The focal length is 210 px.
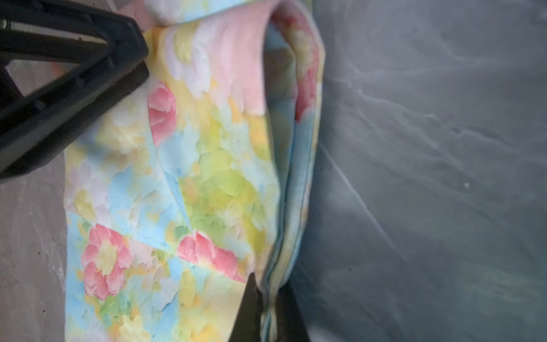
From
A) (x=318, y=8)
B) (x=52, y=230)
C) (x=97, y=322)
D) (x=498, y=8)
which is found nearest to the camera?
(x=498, y=8)

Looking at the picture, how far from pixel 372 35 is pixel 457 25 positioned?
26 millimetres

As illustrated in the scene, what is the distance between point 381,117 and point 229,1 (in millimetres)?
79

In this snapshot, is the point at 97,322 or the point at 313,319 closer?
the point at 313,319

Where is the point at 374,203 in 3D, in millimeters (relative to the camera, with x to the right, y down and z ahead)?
(40, 12, 84)

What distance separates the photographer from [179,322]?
118mm

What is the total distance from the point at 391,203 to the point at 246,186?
0.06 m

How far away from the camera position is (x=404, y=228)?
0.08m

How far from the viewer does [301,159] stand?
0.271ft

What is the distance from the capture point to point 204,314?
110 millimetres

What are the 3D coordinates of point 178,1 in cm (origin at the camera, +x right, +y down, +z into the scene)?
(-4.4, -7.3, 9.2)

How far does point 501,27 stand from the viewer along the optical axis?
2.58 inches

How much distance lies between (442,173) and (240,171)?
74mm

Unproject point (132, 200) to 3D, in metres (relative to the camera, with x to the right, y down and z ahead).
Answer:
(-0.082, 0.016, 0.119)

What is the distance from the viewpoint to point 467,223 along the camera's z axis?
72 millimetres

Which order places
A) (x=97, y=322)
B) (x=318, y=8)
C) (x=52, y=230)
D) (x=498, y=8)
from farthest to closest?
(x=52, y=230)
(x=97, y=322)
(x=318, y=8)
(x=498, y=8)

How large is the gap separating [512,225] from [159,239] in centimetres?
14.9

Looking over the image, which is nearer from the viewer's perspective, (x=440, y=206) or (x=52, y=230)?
(x=440, y=206)

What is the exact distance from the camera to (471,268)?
7.2 centimetres

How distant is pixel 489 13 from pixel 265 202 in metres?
0.09

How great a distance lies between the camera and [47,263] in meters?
0.23

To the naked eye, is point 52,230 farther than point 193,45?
Yes

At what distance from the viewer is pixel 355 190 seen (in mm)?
86
